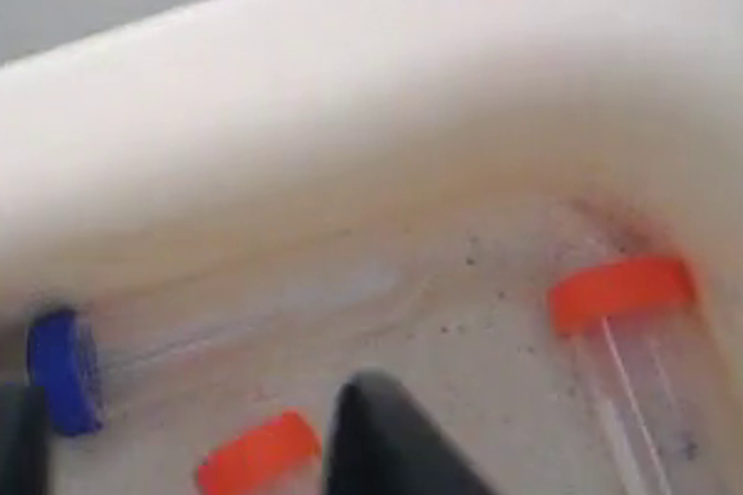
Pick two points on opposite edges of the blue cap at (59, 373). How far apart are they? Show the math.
Physical span ≈ 2.1 cm
Edge pixels: (31, 378), (97, 367)
Span in the image = sqrt((97 - 31)^2 + (378 - 367)^2) = 67 px
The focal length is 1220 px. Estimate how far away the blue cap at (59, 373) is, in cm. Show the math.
Distance = focal length * physical span / span in the image = 1220 * 2.1 / 67 = 38.2 cm
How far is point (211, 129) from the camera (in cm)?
28.0
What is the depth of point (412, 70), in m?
0.275
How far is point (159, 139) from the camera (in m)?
0.279
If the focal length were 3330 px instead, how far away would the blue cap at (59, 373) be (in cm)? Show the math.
Distance = focal length * physical span / span in the image = 3330 * 2.1 / 67 = 104.4 cm
